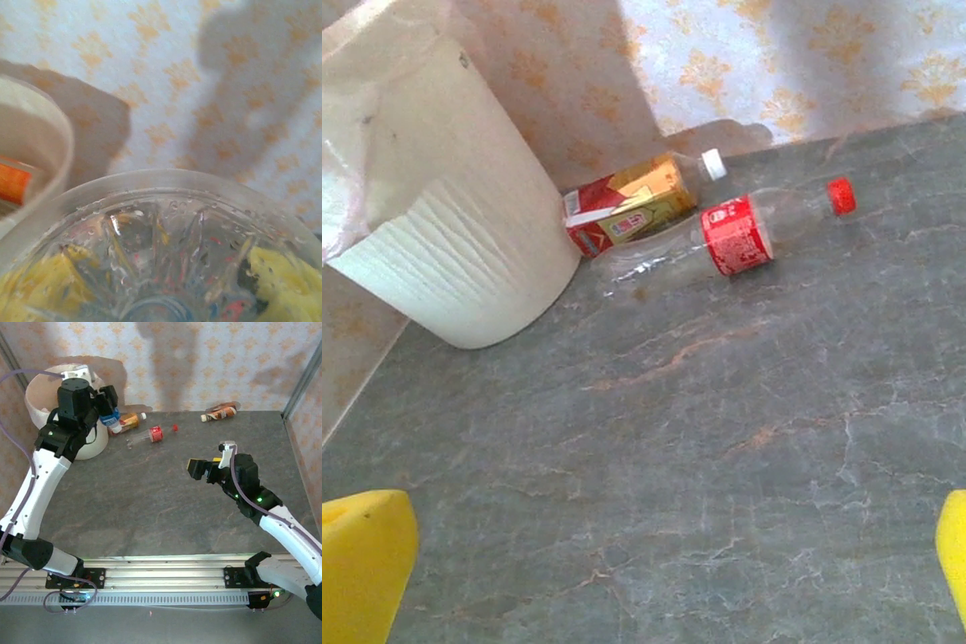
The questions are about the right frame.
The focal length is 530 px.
Looking at this frame, should the TCP go left to align with the red-labelled bottle at <737, 235>? Write 1 for yes and 0 for no. 0
